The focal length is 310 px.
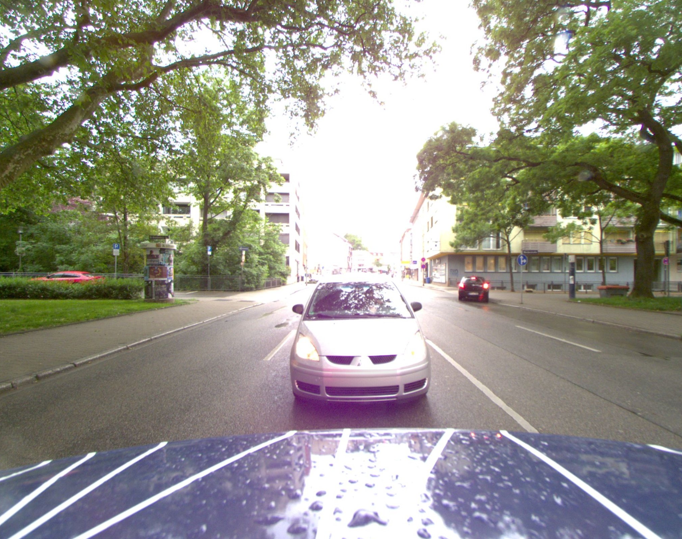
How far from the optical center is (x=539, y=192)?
789 inches

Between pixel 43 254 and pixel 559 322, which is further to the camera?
pixel 43 254

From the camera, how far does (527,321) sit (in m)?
10.7

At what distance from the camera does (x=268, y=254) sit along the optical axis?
32552 millimetres

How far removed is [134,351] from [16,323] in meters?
4.24

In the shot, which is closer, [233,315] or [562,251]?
[233,315]

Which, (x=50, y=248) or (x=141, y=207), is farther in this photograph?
(x=50, y=248)

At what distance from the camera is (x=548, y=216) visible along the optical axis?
108ft

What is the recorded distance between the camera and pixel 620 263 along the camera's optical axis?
34443 millimetres

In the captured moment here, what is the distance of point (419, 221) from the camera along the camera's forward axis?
215 ft

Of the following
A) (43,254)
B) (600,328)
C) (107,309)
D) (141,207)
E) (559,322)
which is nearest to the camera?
(600,328)

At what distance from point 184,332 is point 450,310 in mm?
10370

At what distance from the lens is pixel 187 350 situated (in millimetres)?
7024

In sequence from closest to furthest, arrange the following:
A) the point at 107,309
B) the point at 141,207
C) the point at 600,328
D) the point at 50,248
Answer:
the point at 600,328 → the point at 107,309 → the point at 141,207 → the point at 50,248

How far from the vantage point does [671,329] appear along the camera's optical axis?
873 centimetres

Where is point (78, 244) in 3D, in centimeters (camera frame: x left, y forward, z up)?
(2192, 2609, 204)

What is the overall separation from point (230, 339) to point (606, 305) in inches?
629

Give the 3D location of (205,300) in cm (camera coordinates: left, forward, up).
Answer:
(817, 1865, -186)

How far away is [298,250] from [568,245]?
39.8 metres

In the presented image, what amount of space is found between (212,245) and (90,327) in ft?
58.4

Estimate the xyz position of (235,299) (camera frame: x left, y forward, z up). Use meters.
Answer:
(6.62, 19.39, -1.89)

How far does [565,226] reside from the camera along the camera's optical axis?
110 feet

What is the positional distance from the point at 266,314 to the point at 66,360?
7296 millimetres
